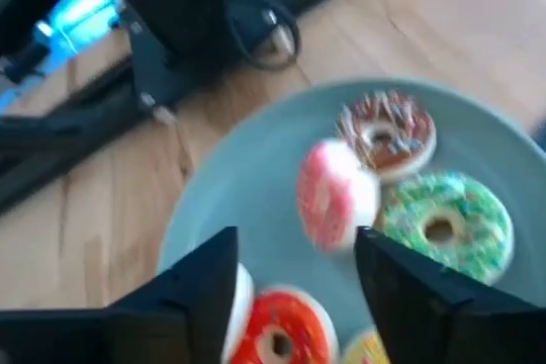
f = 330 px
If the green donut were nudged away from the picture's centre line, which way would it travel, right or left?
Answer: Right.
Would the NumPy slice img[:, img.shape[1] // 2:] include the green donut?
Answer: Yes.
